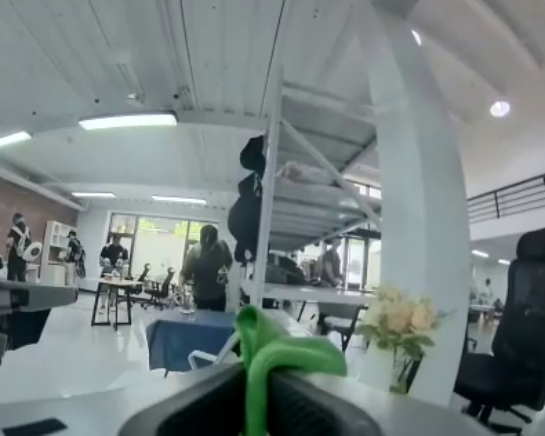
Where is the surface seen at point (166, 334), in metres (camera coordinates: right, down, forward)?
(-0.817, 0.864, 1.298)

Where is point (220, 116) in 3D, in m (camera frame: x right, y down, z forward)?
(-0.607, -1.234, 2.417)

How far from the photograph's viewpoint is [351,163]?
1366 millimetres

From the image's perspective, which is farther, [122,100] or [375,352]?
[122,100]

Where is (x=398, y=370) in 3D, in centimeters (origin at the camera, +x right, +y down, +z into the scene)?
(36.9, 41.2, 44.0)

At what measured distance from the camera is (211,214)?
15.414 feet

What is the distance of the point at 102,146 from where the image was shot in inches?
113.05

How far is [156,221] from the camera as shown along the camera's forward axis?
14.579ft

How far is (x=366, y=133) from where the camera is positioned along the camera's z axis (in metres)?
1.100

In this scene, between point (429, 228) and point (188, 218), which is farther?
point (188, 218)

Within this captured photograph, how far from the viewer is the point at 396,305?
362 millimetres

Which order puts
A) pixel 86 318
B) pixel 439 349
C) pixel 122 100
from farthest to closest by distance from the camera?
pixel 86 318
pixel 122 100
pixel 439 349

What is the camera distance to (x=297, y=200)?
1003 mm

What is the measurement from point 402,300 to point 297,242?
61.87 inches

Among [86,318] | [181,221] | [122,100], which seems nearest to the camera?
[122,100]

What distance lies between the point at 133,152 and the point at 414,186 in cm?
388.5

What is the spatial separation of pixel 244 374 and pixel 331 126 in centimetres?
121.2

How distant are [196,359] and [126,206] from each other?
4765mm

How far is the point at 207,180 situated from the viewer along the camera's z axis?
4179 mm

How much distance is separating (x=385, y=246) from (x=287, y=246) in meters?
1.491

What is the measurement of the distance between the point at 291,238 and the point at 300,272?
1.066ft

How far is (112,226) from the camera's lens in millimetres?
4226
